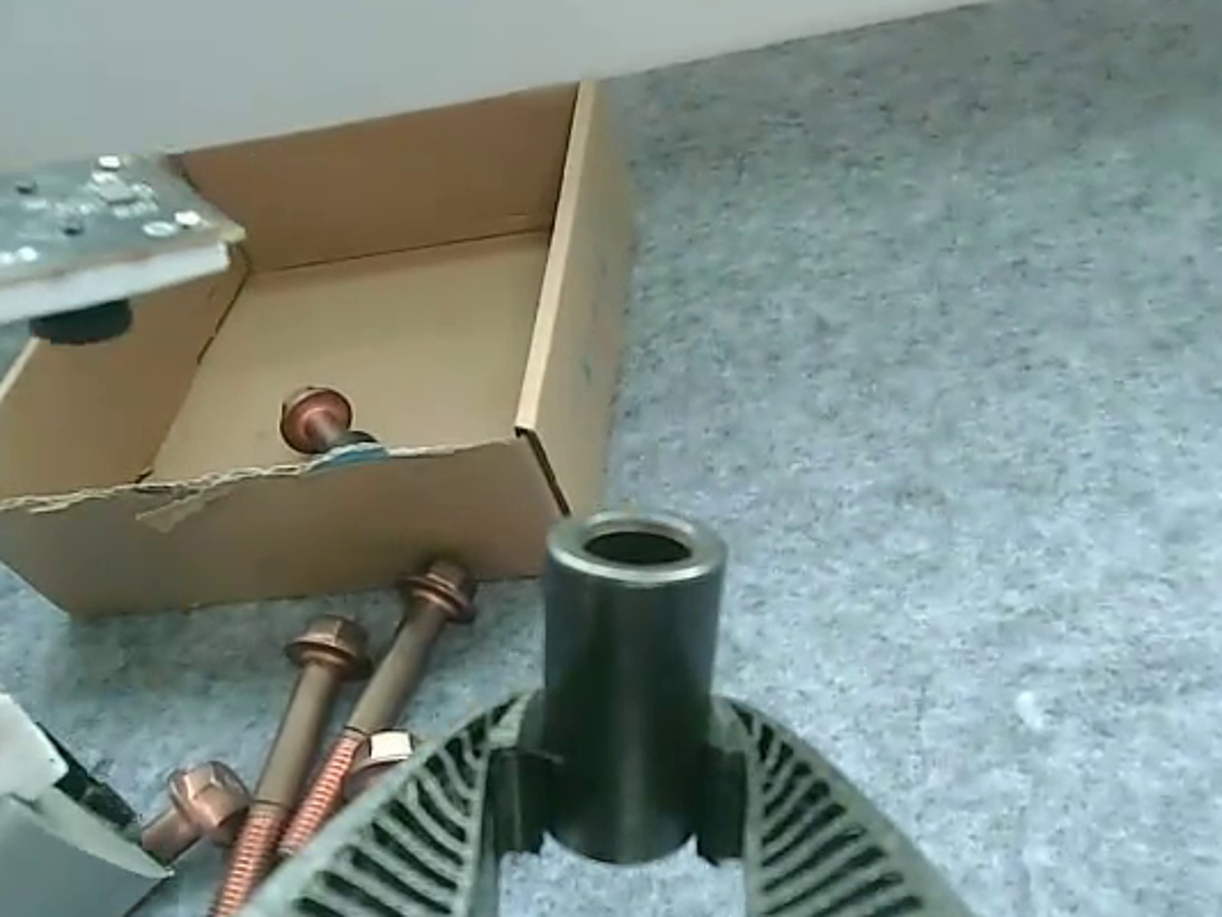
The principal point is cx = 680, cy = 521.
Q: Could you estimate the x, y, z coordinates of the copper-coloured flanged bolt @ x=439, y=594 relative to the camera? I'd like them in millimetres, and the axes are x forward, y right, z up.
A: [246, -58, -17]
